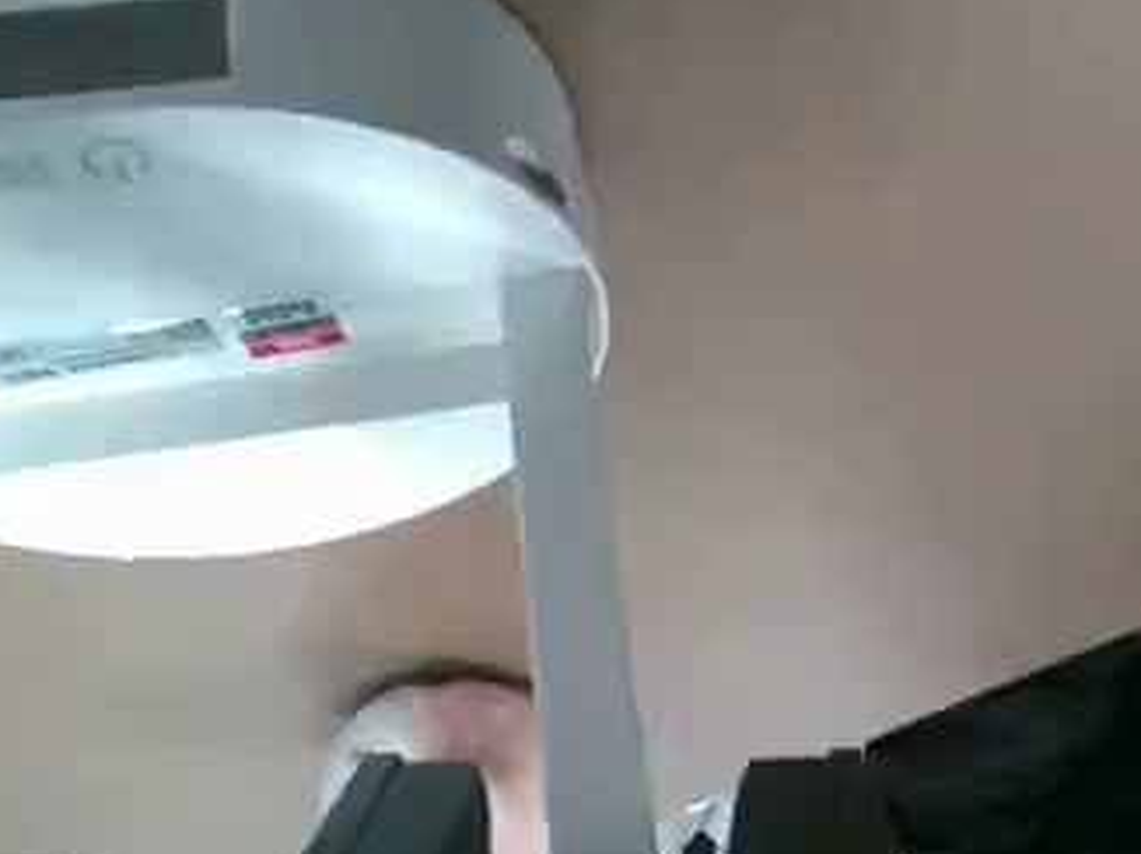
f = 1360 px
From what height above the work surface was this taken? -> The camera is at 14.9 centimeters.
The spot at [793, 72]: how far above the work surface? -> It's 0.0 centimeters up.
